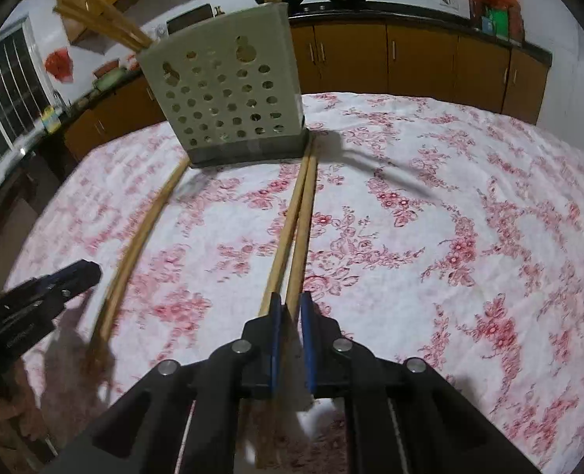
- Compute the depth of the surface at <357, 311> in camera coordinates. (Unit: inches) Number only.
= 4.9
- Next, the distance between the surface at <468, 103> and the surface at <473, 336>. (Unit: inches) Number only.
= 62.4
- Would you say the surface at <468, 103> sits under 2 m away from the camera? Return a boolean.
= True
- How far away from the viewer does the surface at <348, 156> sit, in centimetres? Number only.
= 20.9
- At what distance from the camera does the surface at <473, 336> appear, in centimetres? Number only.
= 9.8
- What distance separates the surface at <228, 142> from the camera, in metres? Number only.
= 0.217
